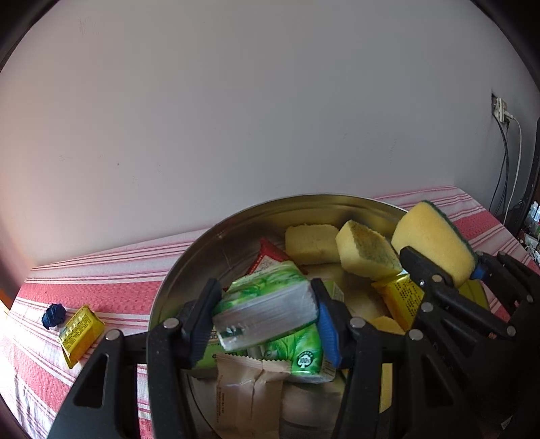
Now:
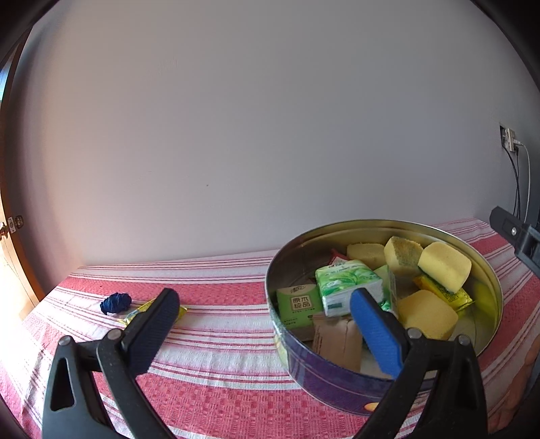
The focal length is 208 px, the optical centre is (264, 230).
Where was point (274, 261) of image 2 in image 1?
[169, 277]
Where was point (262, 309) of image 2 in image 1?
hidden
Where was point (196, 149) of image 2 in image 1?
[101, 124]
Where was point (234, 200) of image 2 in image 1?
[149, 176]
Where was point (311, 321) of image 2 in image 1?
[215, 364]
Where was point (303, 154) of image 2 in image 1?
[228, 107]
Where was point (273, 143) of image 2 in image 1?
[188, 99]
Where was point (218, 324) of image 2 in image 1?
hidden
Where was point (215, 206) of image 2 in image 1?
[130, 187]
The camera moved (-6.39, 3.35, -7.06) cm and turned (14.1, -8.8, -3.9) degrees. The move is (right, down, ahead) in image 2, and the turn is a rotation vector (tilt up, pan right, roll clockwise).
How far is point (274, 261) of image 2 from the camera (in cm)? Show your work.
Same point in image 1: (169, 277)
Lens distortion: too large to triangulate
Depth by eye ~ 21.0 cm
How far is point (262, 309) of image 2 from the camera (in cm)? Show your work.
Same point in image 1: hidden, so can't triangulate
Depth by eye ~ 23.4 cm
